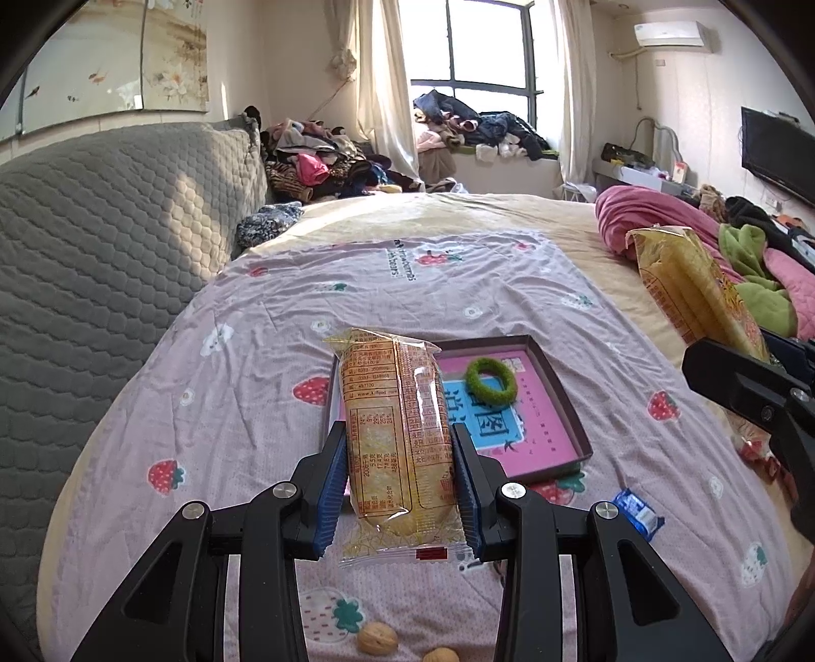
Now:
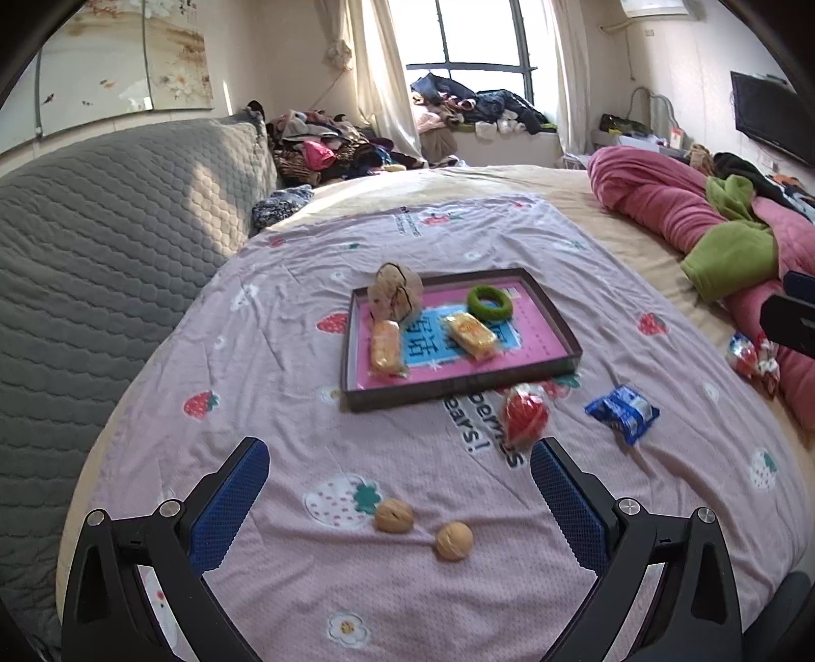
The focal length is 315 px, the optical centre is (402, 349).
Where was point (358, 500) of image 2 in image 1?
[339, 616]
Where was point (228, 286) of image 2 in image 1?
[201, 322]
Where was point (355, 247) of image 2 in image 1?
[342, 289]
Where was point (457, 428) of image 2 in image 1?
hidden
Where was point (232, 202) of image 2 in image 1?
[216, 218]
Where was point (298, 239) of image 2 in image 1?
[281, 269]
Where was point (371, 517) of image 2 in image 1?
[353, 635]
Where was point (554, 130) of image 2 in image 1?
[555, 157]
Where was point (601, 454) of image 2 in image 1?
hidden
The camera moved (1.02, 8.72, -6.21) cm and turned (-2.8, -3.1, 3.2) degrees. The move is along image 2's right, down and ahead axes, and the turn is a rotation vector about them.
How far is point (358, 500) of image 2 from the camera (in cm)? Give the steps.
In image 1: (339, 616)
Lens distortion: too large to triangulate
Estimated depth ~ 28.0 cm
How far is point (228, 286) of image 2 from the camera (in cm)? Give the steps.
In image 1: (201, 322)
Lens distortion: too large to triangulate
Estimated depth ~ 65.2 cm
